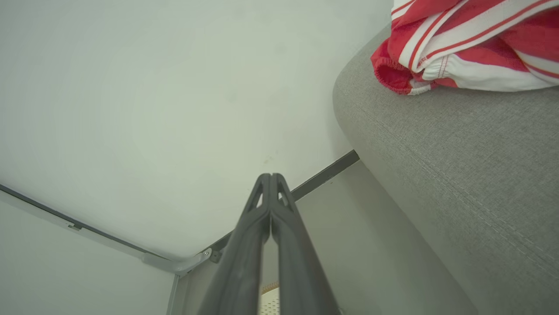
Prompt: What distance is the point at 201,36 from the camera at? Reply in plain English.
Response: It's roughly 18.1 inches from the lens.

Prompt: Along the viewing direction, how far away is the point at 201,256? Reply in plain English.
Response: Somewhere near 35.4 inches.

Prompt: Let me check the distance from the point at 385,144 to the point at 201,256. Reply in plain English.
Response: They're about 34.0 inches apart.

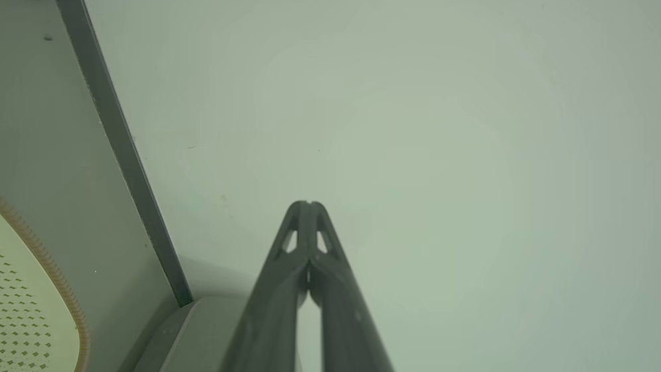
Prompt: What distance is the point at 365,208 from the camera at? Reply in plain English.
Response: It's roughly 26.8 inches from the lens.

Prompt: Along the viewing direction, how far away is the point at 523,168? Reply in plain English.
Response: Somewhere near 24.6 inches.

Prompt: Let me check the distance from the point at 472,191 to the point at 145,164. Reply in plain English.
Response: They're about 26.8 inches apart.

